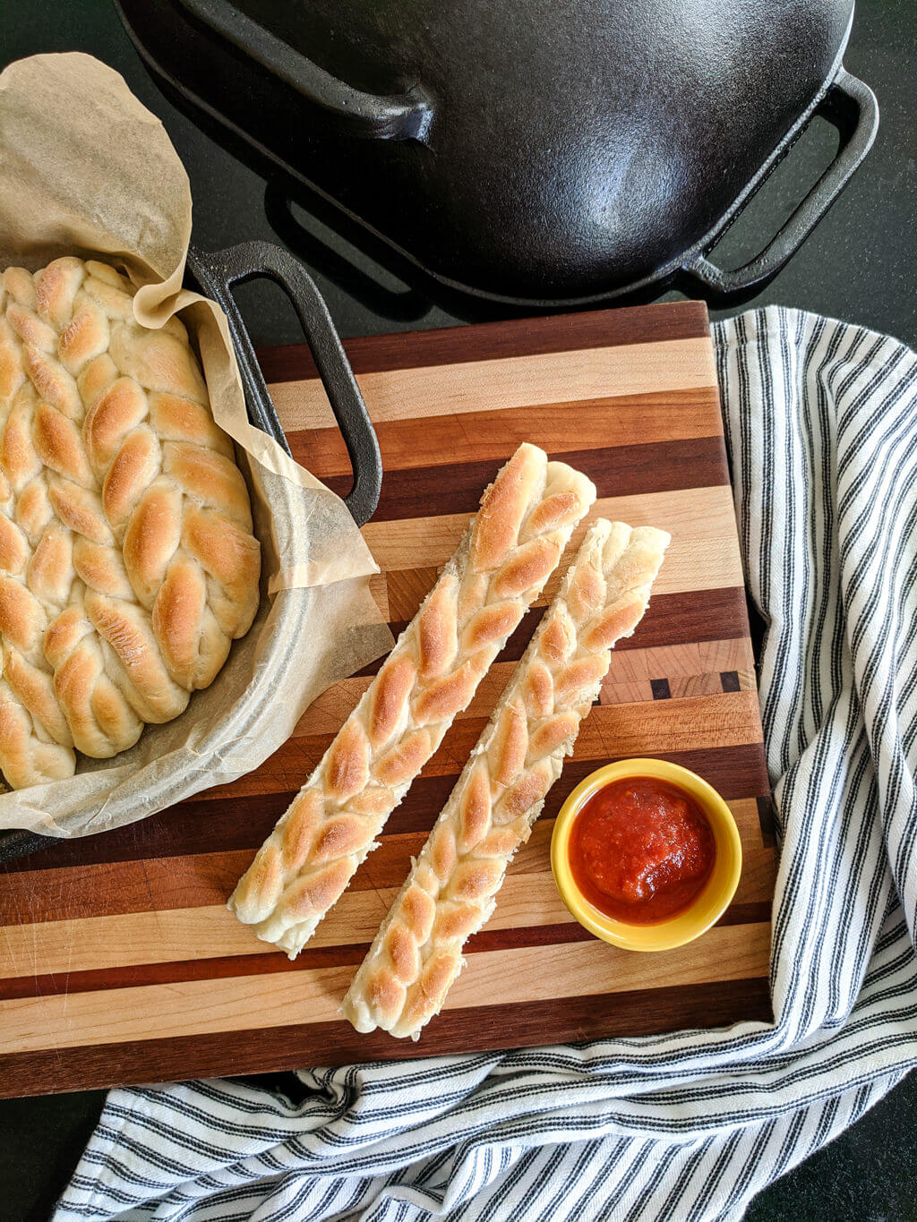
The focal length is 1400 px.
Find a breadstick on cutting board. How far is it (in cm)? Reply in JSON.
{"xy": [504, 782], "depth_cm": 58.1}
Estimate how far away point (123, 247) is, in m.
0.556
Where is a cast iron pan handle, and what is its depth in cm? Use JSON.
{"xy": [321, 345], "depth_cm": 53.6}
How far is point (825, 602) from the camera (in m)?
0.628
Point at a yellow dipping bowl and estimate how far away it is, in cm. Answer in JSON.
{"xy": [701, 902], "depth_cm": 56.5}
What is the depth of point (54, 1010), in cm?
59.9
